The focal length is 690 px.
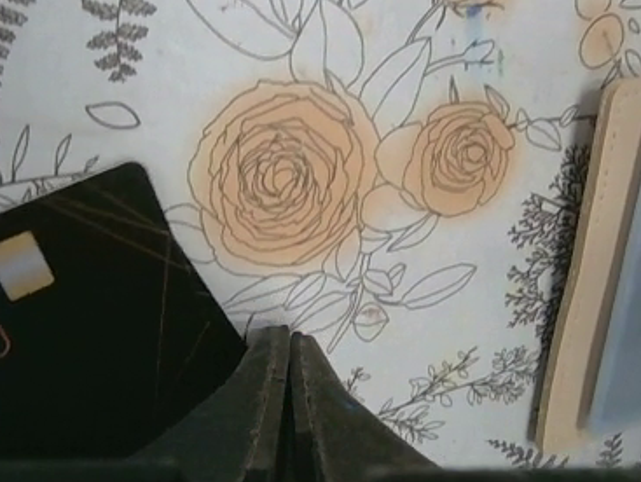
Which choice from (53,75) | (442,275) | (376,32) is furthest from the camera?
(442,275)

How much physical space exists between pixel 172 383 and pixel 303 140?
5.6 centimetres

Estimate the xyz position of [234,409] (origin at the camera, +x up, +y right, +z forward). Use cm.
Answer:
(-2.4, -1.2, 9.6)

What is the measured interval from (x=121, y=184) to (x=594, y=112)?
11.1cm

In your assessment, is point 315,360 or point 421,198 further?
point 421,198

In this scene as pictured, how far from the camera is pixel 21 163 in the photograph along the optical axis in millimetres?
116

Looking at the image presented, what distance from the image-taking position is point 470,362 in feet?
0.578

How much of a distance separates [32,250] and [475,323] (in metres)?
0.106

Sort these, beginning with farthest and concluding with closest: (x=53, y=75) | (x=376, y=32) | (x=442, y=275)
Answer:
(x=442, y=275)
(x=376, y=32)
(x=53, y=75)

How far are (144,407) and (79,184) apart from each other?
48mm

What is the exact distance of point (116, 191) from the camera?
124 mm

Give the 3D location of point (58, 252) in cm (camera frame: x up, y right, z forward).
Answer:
(-0.2, -4.8, 12.2)

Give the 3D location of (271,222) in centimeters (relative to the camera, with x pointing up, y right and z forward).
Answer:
(0.4, -1.0, 14.0)

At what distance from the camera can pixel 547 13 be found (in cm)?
14.9

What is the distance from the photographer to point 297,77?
131 mm

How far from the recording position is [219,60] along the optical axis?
0.408 feet

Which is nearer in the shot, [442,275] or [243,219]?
[243,219]

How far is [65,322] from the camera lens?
0.127 meters

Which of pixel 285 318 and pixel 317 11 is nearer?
pixel 317 11

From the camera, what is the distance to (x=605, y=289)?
17.7 centimetres

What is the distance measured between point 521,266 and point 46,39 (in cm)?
11.9

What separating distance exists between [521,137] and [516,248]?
2.8cm

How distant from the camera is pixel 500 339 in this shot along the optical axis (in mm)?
177
